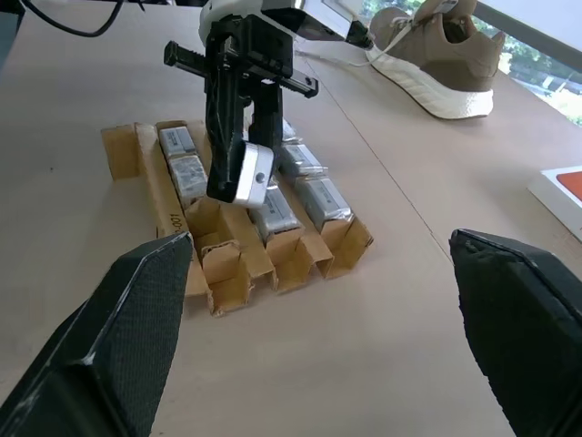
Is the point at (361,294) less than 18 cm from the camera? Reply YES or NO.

NO.

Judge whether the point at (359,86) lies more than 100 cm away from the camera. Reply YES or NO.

NO.

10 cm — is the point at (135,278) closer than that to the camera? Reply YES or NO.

YES.

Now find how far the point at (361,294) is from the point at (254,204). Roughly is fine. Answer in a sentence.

That's roughly 11 cm.

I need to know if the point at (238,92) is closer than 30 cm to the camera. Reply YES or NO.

YES.

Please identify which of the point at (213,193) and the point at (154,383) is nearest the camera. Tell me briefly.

the point at (154,383)

